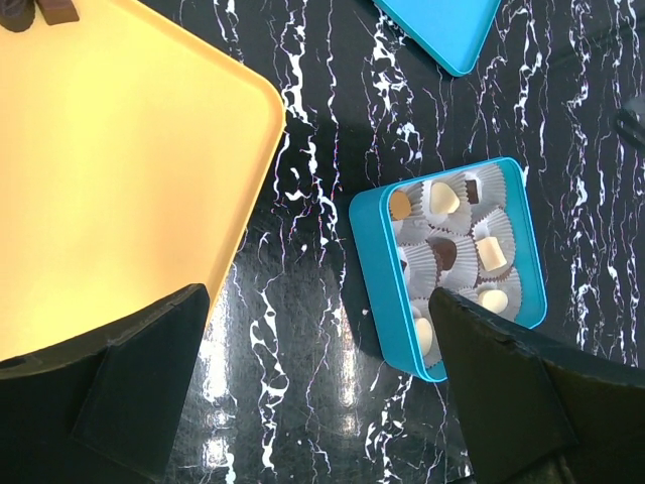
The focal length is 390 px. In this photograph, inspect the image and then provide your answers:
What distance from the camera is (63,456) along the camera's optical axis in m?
0.07

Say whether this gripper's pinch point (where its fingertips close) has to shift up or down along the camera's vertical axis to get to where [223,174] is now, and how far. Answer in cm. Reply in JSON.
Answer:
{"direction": "up", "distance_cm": 7.7}

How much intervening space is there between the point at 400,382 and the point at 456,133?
0.28 m

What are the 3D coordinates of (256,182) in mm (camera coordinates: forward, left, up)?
(328, 56, 53)

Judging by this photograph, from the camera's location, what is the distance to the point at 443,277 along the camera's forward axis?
1.306ft

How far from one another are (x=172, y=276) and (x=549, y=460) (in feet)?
0.92

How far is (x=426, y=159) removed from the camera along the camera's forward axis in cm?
42.6

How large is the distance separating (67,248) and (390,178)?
289 millimetres

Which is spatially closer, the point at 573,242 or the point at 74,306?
the point at 74,306

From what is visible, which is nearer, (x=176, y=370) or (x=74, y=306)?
(x=176, y=370)

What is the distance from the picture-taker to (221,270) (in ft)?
1.03

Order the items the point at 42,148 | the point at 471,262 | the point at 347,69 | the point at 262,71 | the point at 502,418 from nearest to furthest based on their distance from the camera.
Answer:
1. the point at 502,418
2. the point at 42,148
3. the point at 262,71
4. the point at 347,69
5. the point at 471,262

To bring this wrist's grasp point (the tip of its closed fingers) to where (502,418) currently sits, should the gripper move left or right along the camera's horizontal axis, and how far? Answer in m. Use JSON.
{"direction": "right", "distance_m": 0.044}

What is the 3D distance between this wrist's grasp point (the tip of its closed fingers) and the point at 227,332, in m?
0.20

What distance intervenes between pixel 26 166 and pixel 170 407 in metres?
0.24

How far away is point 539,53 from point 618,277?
356 millimetres

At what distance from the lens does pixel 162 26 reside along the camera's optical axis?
300mm

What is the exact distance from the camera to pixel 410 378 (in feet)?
1.35

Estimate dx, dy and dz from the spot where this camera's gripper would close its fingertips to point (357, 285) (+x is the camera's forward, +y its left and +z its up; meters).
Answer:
(0.234, -0.034, -0.020)

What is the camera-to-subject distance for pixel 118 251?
28.7 centimetres

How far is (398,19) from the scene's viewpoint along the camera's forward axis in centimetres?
40.1

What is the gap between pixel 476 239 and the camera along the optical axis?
0.42 m

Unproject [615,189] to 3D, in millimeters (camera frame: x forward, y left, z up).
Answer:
(599, -449, 87)

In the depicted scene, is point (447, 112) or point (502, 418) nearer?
point (502, 418)

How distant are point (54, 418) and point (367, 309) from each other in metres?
0.34

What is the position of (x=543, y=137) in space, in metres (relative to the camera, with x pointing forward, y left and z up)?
(0.519, -0.293, 0.144)

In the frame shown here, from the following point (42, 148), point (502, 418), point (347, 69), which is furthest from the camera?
point (347, 69)
